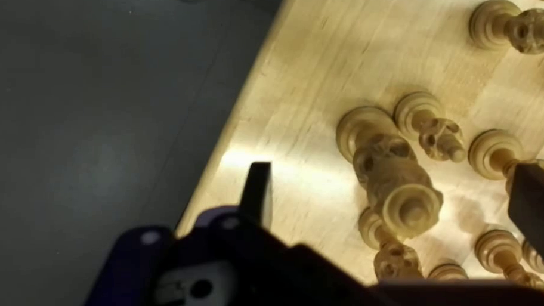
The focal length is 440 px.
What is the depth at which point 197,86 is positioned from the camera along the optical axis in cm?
132.5

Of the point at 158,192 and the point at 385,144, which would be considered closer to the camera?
the point at 385,144

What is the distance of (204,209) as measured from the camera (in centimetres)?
28.4

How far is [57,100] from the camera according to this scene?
53.92 inches

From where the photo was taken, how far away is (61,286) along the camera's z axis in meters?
1.631

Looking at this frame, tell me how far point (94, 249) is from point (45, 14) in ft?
2.546

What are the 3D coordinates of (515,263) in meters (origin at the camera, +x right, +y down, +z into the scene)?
(0.146, 0.067, 0.255)

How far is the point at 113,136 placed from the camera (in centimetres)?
140.4

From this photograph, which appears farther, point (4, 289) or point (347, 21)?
point (4, 289)

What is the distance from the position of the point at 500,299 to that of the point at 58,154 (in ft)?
5.009

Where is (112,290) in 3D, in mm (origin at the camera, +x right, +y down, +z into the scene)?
(-32, 27, 93)

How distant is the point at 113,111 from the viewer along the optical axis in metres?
1.373

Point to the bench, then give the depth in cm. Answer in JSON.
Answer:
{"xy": [312, 70], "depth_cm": 24.8}

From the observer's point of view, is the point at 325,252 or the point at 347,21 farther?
the point at 325,252

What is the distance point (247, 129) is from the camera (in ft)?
0.866

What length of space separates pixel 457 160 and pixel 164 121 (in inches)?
49.54

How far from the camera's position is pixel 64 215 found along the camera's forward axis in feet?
4.992

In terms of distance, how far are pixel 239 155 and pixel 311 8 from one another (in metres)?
0.097
